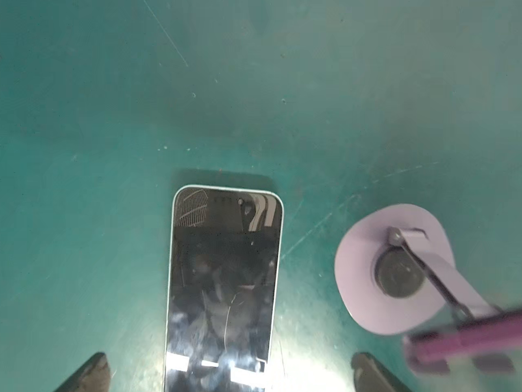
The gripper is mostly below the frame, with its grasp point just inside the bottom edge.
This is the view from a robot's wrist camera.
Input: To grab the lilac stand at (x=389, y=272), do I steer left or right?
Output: Right
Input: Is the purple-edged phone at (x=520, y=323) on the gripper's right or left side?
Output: Right
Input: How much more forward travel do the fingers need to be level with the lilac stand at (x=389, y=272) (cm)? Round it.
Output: Around 9 cm
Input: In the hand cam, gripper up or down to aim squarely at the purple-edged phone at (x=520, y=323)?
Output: Up
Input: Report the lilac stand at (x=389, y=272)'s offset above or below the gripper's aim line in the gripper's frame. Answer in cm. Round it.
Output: Down: 3 cm
